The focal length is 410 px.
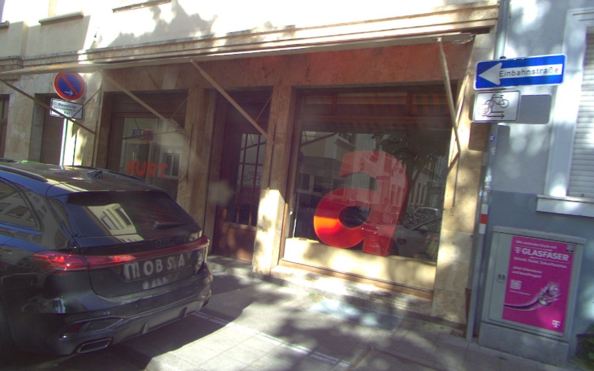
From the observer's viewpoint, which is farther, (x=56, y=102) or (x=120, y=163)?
(x=56, y=102)

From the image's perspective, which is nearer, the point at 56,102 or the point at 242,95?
the point at 242,95

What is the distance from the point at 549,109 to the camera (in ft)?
15.0

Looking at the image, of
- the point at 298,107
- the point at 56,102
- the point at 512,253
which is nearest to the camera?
the point at 512,253

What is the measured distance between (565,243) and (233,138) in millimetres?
5028

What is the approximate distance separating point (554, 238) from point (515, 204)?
1.87ft

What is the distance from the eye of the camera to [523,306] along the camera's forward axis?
4.23 metres

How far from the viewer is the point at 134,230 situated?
9.95 ft

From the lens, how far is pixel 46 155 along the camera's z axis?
30.2ft

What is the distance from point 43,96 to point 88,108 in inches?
83.1

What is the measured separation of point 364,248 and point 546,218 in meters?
2.36

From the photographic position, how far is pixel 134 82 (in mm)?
7540

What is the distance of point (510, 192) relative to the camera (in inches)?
185

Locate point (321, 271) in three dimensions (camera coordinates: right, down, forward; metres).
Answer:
(0.35, 1.19, 5.85)

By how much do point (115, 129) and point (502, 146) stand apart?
23.2 feet

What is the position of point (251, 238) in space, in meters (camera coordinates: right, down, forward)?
(-0.80, 0.87, 6.89)

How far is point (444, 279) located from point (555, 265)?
3.71 ft

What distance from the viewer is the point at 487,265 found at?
4.67 metres

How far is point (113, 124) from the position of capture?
26.7 ft

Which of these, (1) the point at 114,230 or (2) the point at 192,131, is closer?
(1) the point at 114,230

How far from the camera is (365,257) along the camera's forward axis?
5.70 metres

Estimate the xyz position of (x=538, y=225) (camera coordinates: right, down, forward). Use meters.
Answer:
(2.56, 0.41, 4.53)

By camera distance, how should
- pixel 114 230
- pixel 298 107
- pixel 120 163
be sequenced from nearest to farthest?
pixel 114 230 < pixel 298 107 < pixel 120 163
